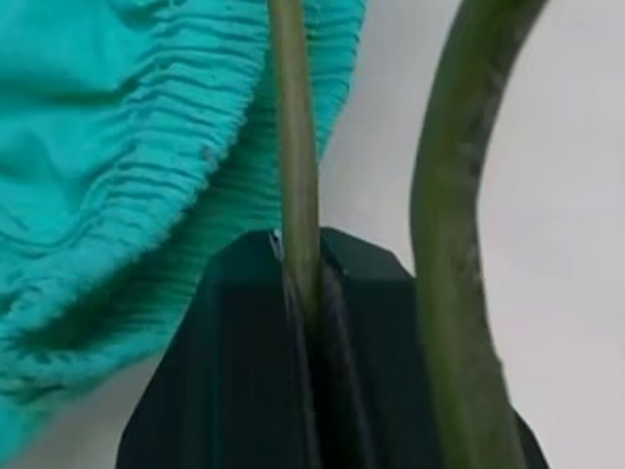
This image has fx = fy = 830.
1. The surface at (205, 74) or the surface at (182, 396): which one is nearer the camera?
the surface at (182, 396)
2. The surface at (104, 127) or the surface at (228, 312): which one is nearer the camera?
the surface at (228, 312)
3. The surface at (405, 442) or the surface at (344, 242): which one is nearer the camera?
the surface at (405, 442)
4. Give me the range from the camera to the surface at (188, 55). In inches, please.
4.1 inches
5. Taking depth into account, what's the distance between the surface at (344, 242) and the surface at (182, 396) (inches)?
1.0 inches
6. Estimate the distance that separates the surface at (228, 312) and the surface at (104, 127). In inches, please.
1.9 inches
